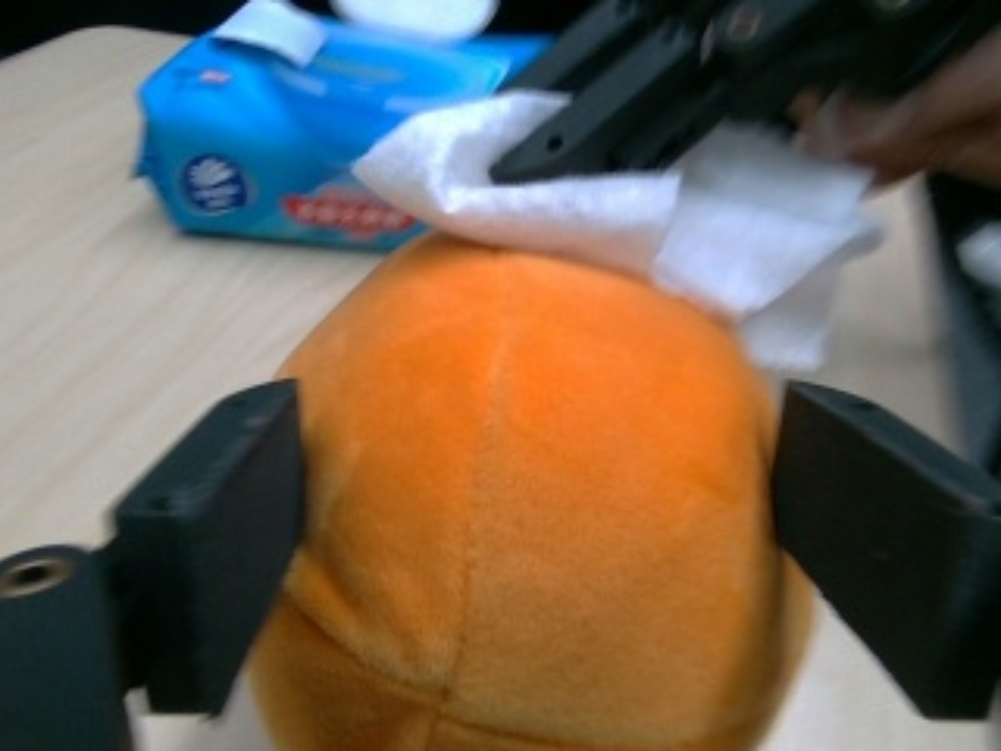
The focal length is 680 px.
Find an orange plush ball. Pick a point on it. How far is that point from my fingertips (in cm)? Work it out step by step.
Where the fingertips would meet: pixel (536, 421), depth ≈ 11.4 cm
Orange plush ball: pixel (545, 599), depth ≈ 7.4 cm
Forward = object depth - fingertip depth = 7.4 - 11.4 = -4.0 cm
Right of the fingertips ≈ -0.2 cm
Down from the fingertips ≈ 1.7 cm
Distance = √(forward² + right² + down²) = √((-4.0)² + (-0.2)² + 1.7²) = 4.4 cm
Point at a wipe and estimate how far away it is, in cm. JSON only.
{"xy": [739, 226], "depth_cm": 14.4}
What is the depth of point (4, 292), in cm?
29.8
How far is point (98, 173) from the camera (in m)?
0.369
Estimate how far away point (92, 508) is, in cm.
22.1
